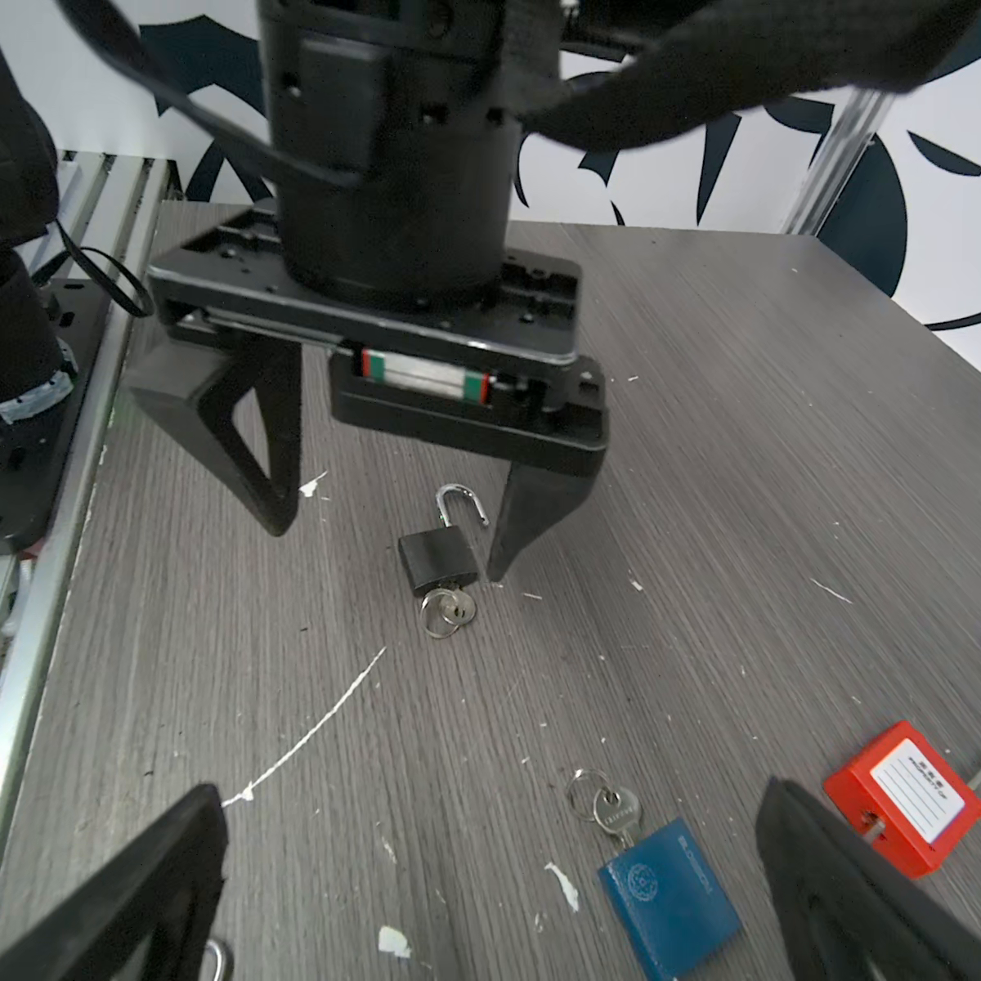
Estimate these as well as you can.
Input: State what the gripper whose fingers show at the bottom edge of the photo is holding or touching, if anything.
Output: Nothing visible
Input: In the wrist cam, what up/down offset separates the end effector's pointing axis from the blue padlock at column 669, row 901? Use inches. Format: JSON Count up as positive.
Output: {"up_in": -4.4}
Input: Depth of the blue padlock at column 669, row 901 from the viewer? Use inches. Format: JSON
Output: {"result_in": 7.4}
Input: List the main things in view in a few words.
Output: Robot arm with gripper, padlocks, keys, wood-grain tabletop, patterned wall
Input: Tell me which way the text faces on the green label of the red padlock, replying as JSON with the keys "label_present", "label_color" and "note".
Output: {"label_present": true, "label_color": "white", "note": "The label on the red padlock is white, not green; its text looks upside down in the photo."}
